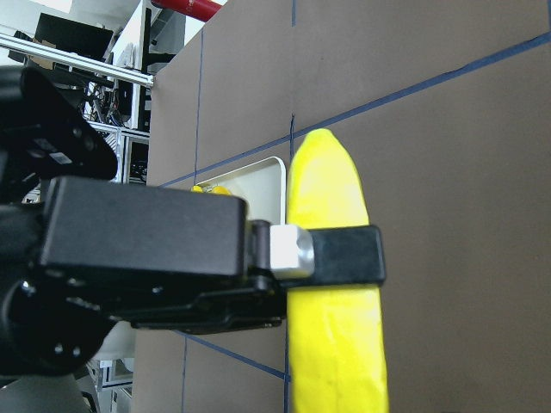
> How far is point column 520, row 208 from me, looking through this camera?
0.375 m.
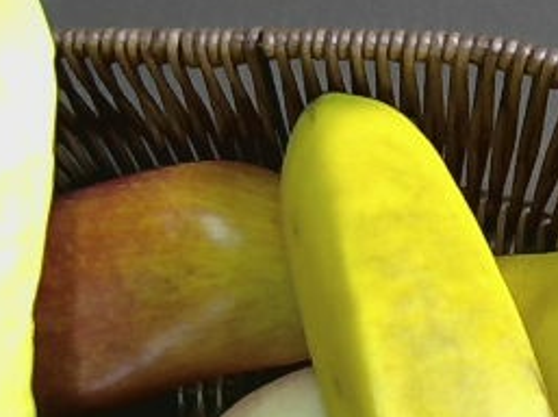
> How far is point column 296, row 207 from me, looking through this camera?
0.210 m.
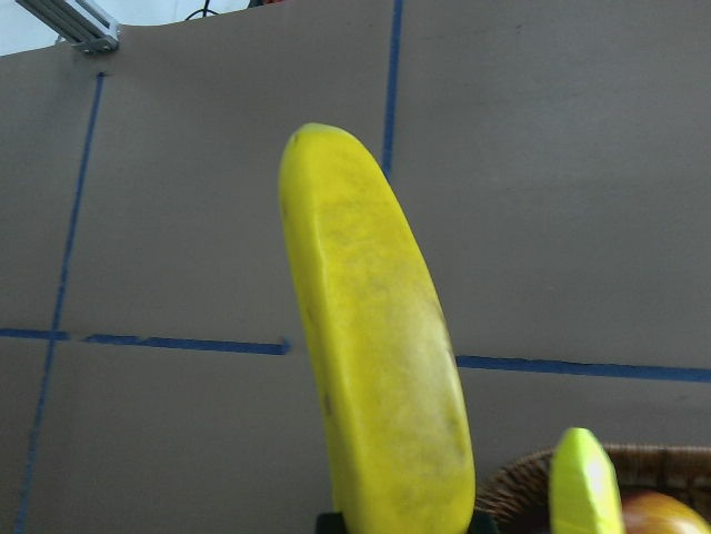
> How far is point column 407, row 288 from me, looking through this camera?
0.147 m.
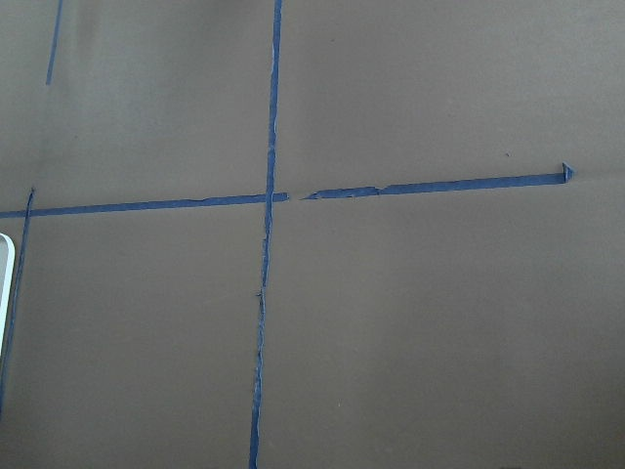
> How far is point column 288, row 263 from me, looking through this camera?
0.499 m.
